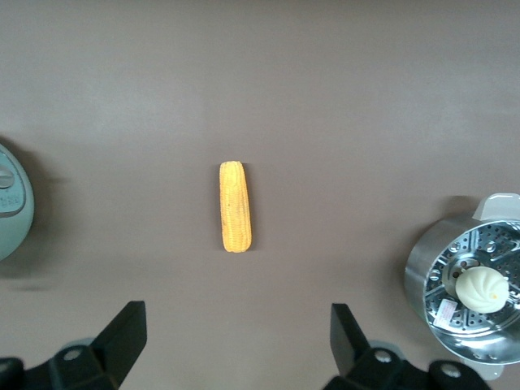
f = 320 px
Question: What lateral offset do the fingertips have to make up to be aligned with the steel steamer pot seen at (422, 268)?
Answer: For the steel steamer pot seen at (422, 268): 0.272 meters right.

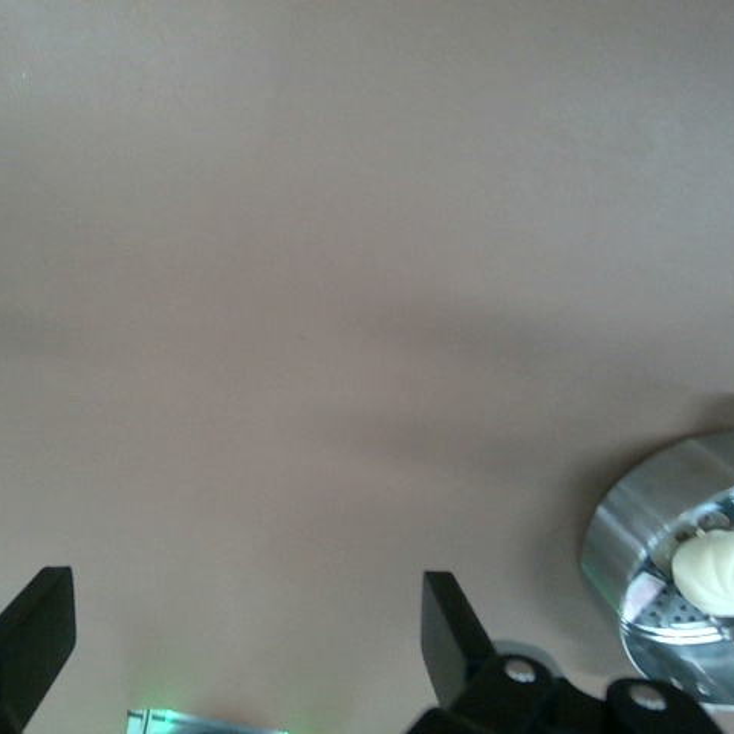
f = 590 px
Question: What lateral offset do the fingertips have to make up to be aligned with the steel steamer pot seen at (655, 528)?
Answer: For the steel steamer pot seen at (655, 528): 0.302 meters right.

